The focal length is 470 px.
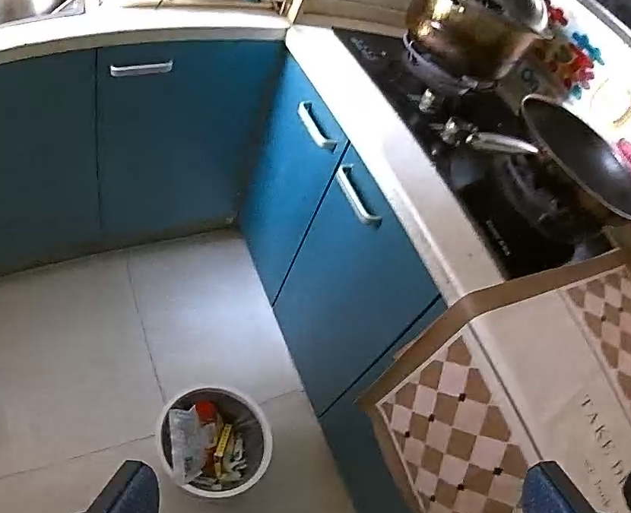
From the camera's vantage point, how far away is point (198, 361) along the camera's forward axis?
1232mm

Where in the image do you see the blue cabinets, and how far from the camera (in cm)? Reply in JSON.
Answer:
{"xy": [357, 272], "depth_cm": 85.9}

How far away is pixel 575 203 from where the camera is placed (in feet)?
2.23

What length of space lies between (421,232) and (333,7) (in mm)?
695

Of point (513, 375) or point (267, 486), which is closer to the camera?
point (513, 375)

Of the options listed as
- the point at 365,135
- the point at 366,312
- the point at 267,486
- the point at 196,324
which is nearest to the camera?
the point at 365,135

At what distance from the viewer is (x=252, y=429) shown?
3.159 feet

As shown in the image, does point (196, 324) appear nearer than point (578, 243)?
No

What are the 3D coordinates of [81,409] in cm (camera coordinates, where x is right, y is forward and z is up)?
(-62.1, 105.3, -37.8)

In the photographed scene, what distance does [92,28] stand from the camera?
76.0cm

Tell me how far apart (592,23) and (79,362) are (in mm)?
1565

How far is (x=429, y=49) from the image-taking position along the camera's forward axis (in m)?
0.89

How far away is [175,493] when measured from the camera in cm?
99.6

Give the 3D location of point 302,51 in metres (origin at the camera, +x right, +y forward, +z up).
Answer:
(-0.031, 0.905, 0.434)

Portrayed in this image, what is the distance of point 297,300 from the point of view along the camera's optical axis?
112.0cm

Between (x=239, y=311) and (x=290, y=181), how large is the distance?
1.590 ft

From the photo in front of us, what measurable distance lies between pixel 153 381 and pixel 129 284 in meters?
0.32

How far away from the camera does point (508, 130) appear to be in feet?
3.14

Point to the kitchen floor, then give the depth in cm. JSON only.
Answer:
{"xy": [53, 302], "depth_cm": 119.7}
